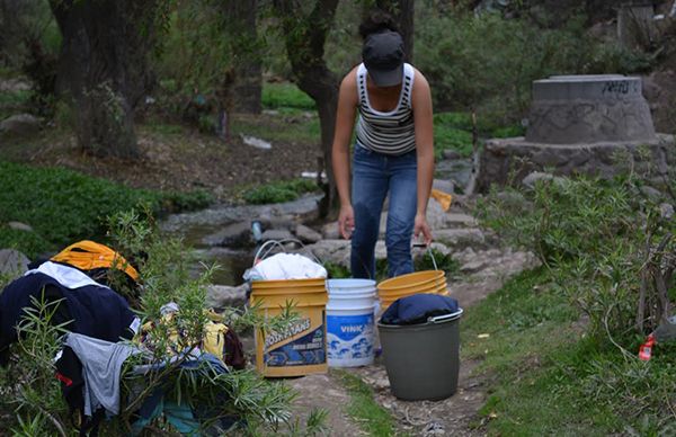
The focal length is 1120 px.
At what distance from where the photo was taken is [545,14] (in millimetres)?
24891

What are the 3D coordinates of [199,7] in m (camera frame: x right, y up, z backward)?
(-1.40, 2.14, -11.35)

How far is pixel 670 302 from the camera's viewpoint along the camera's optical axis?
525 cm

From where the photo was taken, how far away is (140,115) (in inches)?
849

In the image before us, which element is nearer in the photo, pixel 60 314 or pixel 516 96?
pixel 60 314

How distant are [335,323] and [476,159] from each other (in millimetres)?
9538

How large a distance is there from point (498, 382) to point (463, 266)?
12.2 feet

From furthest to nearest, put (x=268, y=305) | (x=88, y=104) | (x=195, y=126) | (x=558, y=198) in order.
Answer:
(x=195, y=126)
(x=88, y=104)
(x=558, y=198)
(x=268, y=305)

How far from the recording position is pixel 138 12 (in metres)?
14.2

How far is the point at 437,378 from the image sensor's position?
550cm

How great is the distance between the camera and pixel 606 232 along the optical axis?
5773 mm

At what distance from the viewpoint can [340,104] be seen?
6.45 m

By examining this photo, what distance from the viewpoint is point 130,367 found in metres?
3.78

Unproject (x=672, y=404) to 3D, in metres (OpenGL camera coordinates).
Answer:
(1.26, -0.70, -4.24)

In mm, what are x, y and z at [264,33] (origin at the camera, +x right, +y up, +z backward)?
(-713, 1790, -10844)

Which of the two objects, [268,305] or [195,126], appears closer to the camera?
[268,305]

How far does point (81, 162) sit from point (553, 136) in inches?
297

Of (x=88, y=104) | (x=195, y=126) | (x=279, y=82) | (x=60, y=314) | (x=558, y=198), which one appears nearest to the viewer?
(x=60, y=314)

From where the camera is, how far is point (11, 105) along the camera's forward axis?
72.6 ft

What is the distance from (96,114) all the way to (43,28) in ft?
17.3

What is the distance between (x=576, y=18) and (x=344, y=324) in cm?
1881

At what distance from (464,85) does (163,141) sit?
25.4 ft

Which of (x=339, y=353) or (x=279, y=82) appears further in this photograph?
(x=279, y=82)
